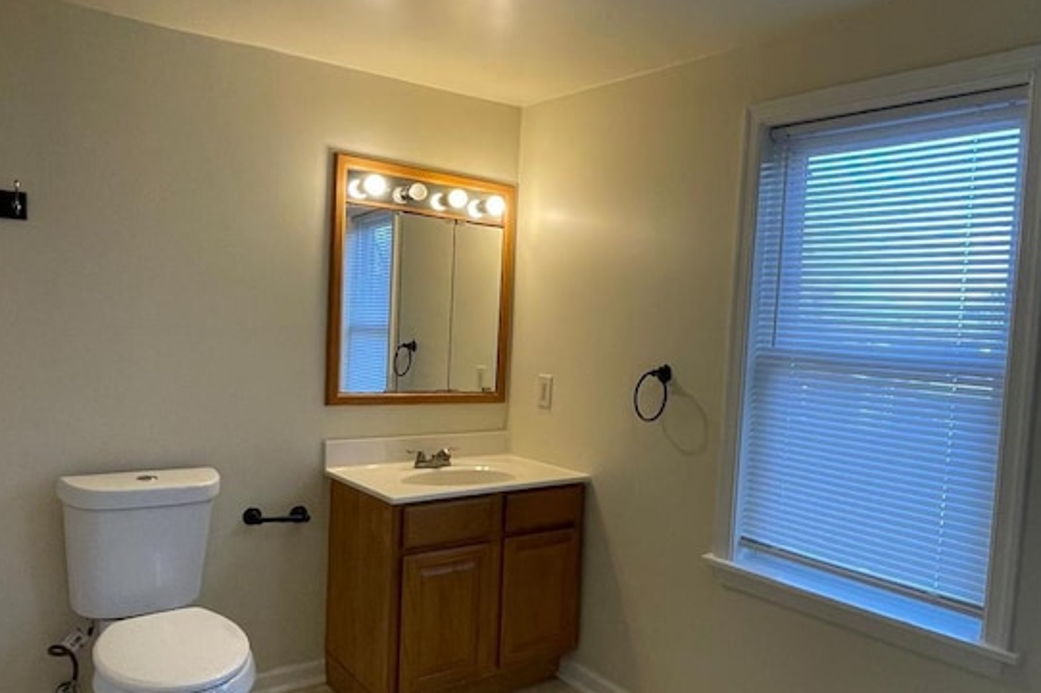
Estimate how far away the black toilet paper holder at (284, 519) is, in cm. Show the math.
Endpoints: (241, 518), (311, 514)
Actual span ≈ 24.9 cm
Span in pixels = √((311 - 241)² + (518 - 514)²) = 70 px
Focal length ≈ 800 px
Depth = focal length × actual span / span in pixels = 800 × 24.9 / 70 = 284.6 cm
